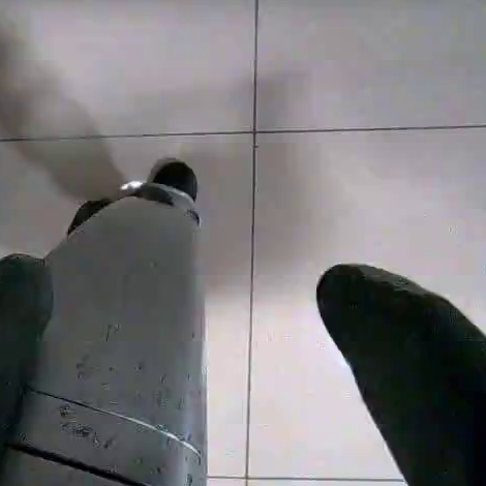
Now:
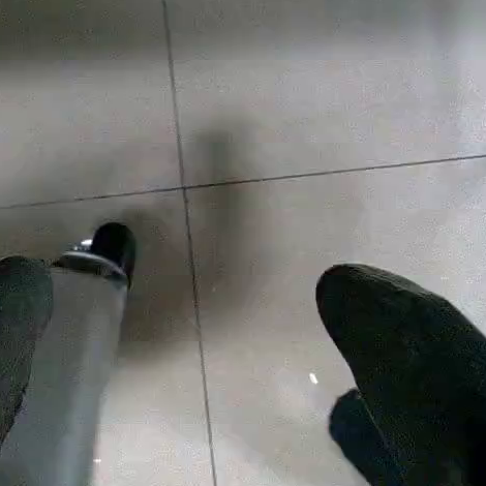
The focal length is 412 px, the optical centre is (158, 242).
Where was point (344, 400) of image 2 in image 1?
hidden
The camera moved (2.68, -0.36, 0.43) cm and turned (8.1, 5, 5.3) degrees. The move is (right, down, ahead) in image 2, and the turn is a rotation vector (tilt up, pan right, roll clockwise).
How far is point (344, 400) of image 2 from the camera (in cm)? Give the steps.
Match in image 1: hidden, so can't triangulate
Estimated depth ≈ 50.8 cm
